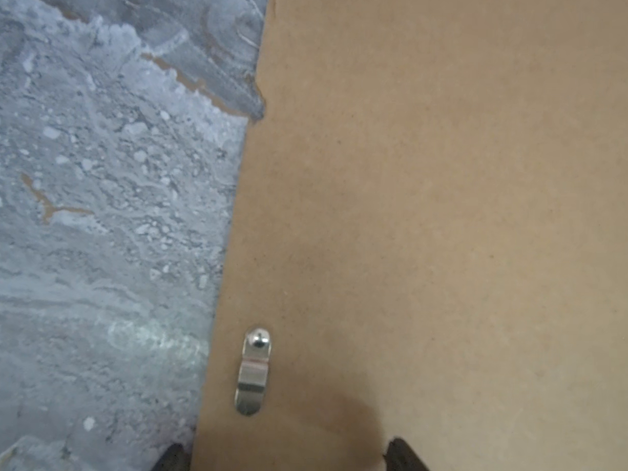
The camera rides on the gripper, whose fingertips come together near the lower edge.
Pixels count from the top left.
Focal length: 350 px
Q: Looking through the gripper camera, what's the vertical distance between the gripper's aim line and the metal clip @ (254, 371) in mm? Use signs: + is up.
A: 17
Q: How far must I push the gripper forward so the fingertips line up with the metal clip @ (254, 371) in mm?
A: 14
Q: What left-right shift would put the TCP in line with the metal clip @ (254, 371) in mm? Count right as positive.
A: -9
